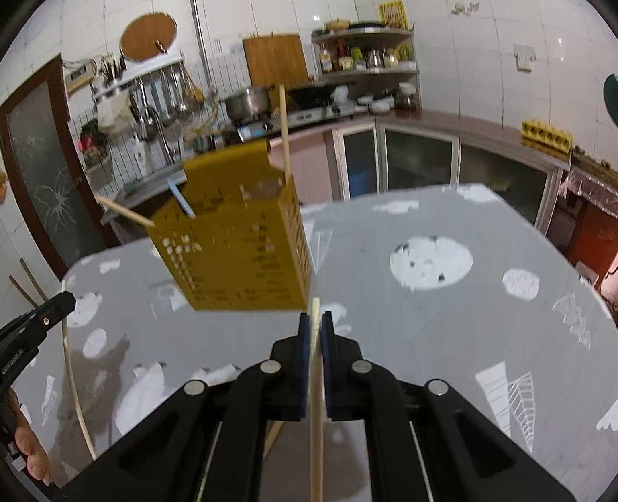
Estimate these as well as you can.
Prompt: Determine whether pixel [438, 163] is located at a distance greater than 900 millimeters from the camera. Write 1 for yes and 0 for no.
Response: 1

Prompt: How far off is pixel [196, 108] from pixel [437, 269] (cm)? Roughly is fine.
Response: approximately 152 centimeters

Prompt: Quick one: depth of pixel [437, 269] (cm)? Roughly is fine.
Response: approximately 27 centimeters

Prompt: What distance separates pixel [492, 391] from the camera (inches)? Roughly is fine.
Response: approximately 6 inches

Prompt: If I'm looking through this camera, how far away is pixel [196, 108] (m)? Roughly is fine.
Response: approximately 1.20 meters

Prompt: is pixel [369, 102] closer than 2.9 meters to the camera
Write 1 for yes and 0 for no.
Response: 1

